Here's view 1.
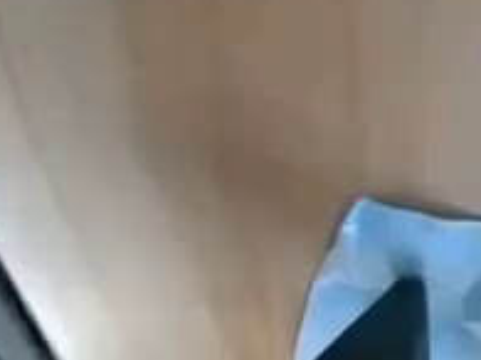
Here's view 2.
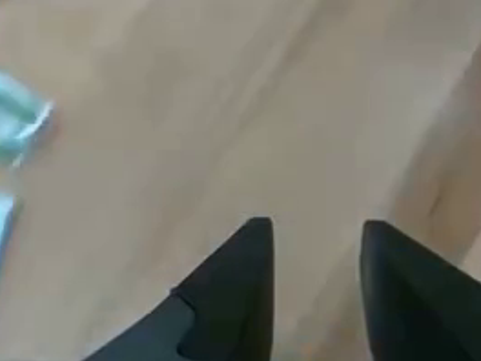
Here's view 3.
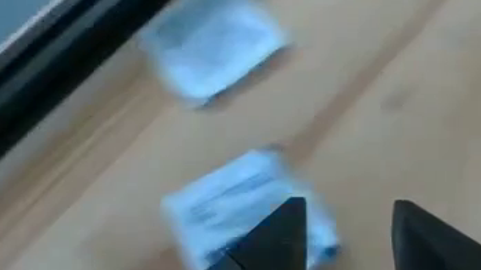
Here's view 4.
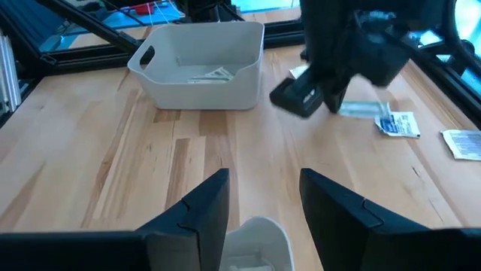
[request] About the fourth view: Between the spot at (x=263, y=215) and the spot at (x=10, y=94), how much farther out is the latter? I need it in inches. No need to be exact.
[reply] 7 in.
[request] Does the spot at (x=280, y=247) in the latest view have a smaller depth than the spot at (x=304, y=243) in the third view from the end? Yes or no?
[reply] Yes.
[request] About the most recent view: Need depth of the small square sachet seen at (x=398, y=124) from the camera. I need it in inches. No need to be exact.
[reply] 13 in.
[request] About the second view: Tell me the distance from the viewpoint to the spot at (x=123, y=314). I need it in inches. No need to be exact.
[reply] 10 in.
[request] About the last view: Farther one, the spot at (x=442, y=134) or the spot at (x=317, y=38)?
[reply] The spot at (x=442, y=134).
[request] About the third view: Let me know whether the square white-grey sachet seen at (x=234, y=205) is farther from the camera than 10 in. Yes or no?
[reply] No.
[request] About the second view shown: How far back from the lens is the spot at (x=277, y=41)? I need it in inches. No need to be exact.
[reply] 10 in.
